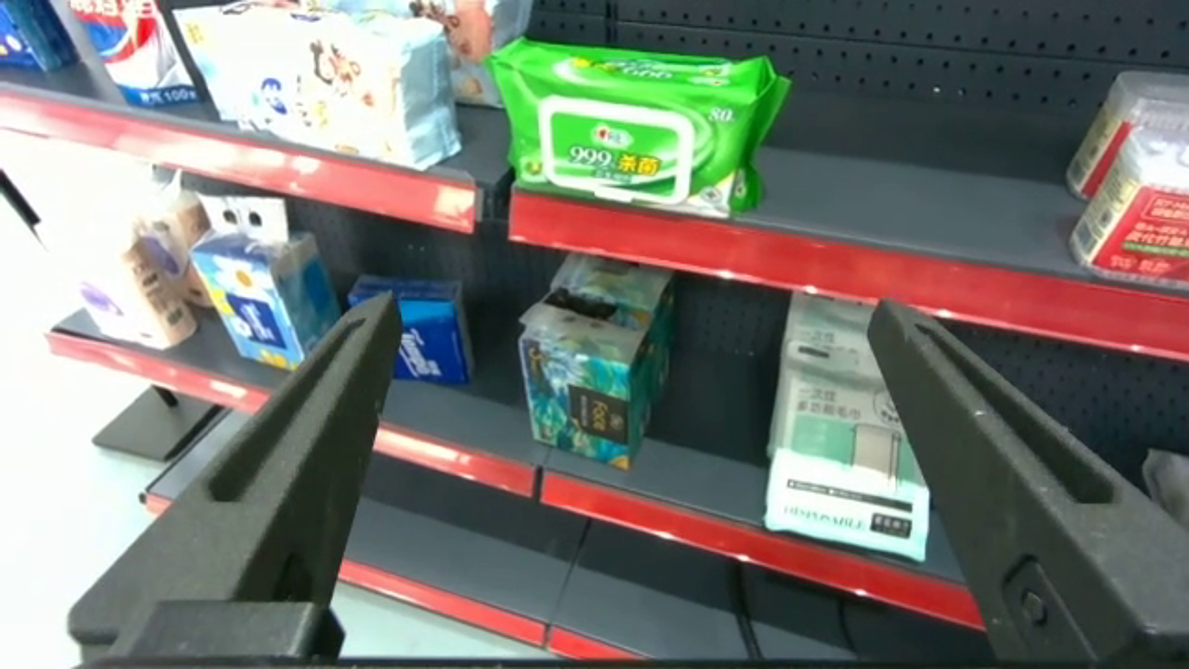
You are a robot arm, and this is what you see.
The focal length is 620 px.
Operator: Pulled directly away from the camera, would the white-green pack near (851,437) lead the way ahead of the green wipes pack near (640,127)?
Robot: yes
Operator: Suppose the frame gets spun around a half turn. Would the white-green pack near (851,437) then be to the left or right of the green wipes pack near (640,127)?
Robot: left
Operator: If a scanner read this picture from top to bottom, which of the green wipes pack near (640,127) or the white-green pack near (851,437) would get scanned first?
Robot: the green wipes pack
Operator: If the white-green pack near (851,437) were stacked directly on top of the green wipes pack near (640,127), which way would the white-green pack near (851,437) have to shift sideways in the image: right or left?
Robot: left
